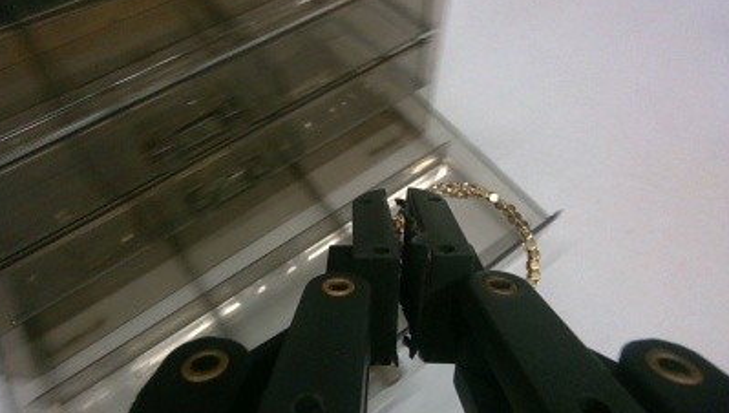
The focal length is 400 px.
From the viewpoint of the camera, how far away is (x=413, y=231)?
0.306 ft

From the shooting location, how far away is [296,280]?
0.197 meters

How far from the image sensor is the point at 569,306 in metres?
0.188

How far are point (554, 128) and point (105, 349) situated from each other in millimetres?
271

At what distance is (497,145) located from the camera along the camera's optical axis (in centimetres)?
23.9

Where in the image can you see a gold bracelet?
[532,247]

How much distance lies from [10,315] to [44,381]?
5.0 cm

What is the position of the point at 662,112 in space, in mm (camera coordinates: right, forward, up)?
(185, 248, 59)

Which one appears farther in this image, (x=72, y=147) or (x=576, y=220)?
(x=576, y=220)

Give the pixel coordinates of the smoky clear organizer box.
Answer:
[198, 108]

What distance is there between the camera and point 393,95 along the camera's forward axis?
20.0 centimetres

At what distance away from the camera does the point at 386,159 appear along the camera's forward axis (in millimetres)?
232

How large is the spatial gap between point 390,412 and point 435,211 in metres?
0.111

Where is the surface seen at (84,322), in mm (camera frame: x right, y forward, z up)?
(-135, 188, -56)

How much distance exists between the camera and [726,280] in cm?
19.3

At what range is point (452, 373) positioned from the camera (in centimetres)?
17.4

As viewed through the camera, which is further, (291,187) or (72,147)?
(291,187)

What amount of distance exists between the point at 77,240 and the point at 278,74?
0.309 ft

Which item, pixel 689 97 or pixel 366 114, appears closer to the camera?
pixel 366 114
